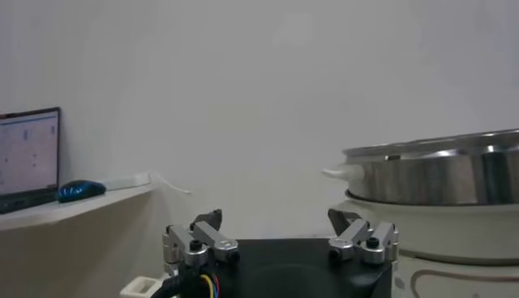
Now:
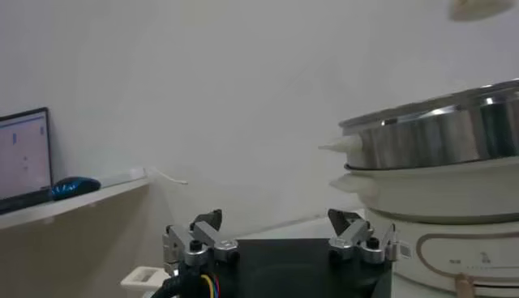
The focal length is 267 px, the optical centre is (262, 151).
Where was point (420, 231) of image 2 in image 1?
[416, 266]
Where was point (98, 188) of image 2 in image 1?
[103, 192]
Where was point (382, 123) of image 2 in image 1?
[385, 157]
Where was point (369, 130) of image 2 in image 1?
[372, 163]
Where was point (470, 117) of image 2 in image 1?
[471, 163]
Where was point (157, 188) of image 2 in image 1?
[160, 195]
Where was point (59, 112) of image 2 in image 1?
[70, 112]
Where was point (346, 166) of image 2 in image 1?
[347, 192]
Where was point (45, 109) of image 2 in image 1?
[58, 109]
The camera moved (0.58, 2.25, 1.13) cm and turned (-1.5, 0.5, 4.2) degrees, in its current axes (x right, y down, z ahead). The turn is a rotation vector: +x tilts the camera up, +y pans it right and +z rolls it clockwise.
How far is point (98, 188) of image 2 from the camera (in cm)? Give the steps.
Match in image 1: (103, 192)
Lens distortion: small
Without the rotation = (103, 192) rotated by (1.5, -0.5, -4.2) degrees = (104, 197)
Disparity in y = 197 − 188 = 9 px, too small to triangulate
Estimated depth ≈ 56.8 cm
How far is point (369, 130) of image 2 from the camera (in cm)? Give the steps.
Match in image 1: (372, 163)
Lens distortion: small
Without the rotation = (372, 163) rotated by (1.5, -0.5, -4.2) degrees = (370, 148)
Disparity in y = 148 − 130 = 18 px
Pixels from centre = 148 − 151 = -3 px
Depth = (focal length × move down − pixels from centre × move ahead) ÷ disparity = (267 × 2.25 − (-3) × 1.13) ÷ 18 = (600.75 − (-3.39)) ÷ 18 = 604.14 ÷ 18 = 33.6 cm
